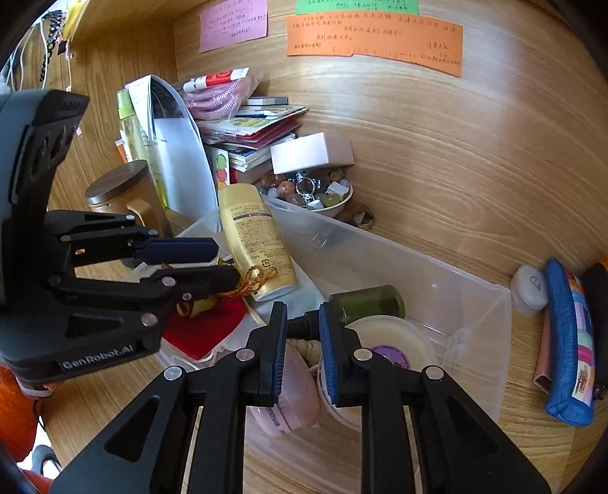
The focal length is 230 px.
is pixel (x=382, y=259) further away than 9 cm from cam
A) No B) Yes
B
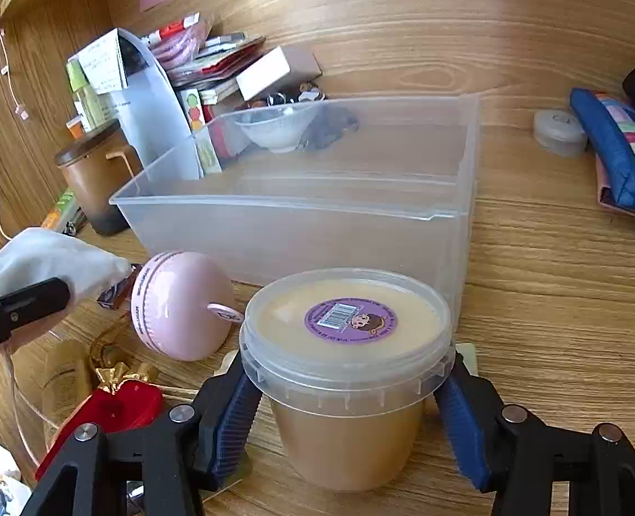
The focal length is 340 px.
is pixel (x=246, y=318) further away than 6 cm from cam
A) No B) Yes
B
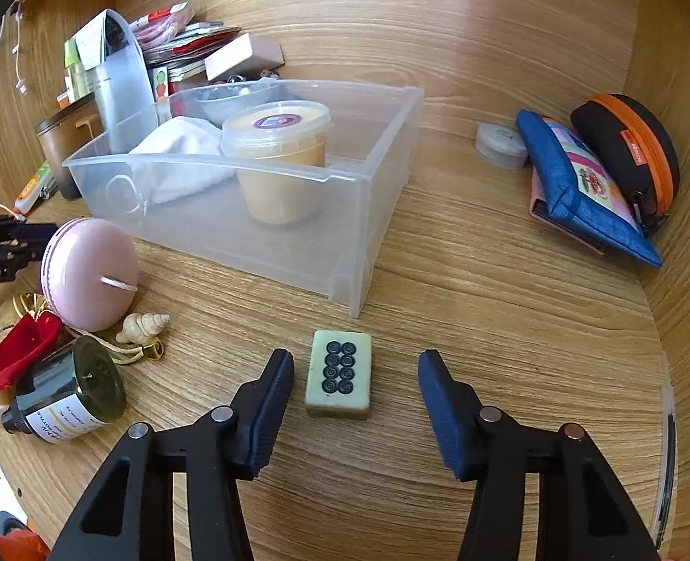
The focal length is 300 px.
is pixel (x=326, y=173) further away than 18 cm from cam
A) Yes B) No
B
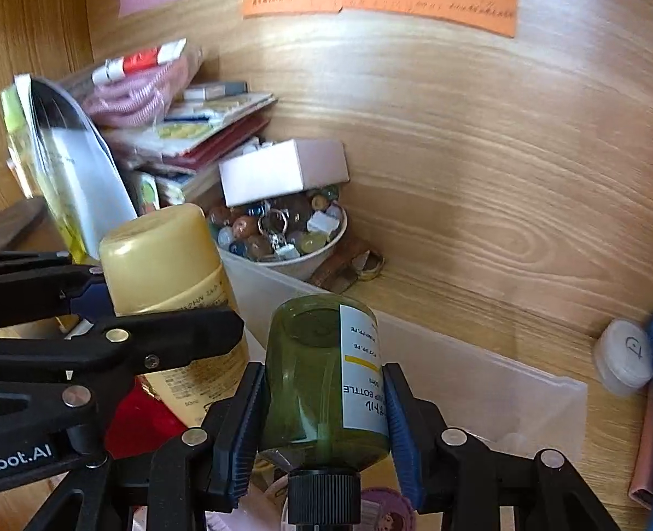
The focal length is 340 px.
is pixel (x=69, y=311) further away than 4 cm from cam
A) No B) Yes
B
